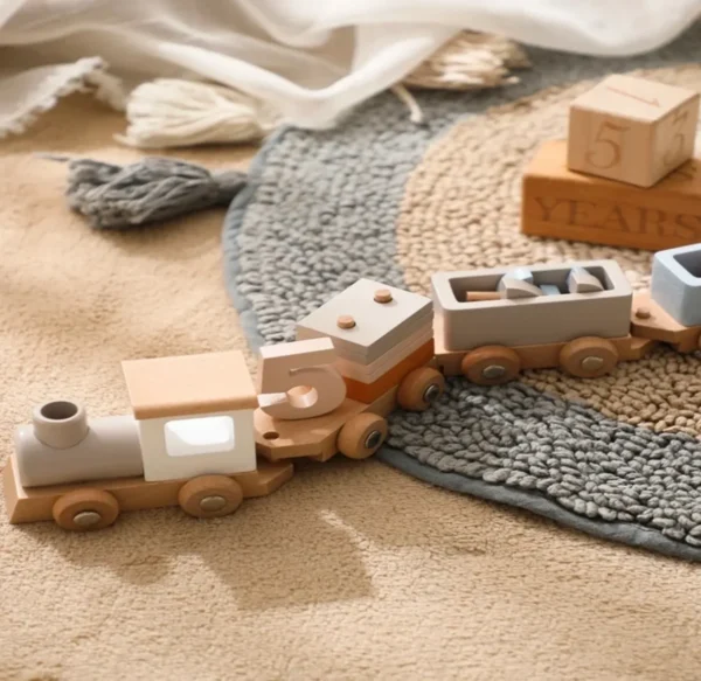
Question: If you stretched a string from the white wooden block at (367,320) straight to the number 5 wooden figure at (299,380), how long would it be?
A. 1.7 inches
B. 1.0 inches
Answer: A

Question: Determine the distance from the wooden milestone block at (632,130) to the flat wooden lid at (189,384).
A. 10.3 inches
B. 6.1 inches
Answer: A

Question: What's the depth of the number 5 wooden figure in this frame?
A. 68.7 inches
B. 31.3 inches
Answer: B

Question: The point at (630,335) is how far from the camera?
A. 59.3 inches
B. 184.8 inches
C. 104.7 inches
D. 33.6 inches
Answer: D

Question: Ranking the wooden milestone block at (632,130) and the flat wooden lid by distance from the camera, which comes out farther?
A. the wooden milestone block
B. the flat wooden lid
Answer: A

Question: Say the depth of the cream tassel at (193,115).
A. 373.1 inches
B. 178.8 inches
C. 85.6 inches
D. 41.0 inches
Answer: D

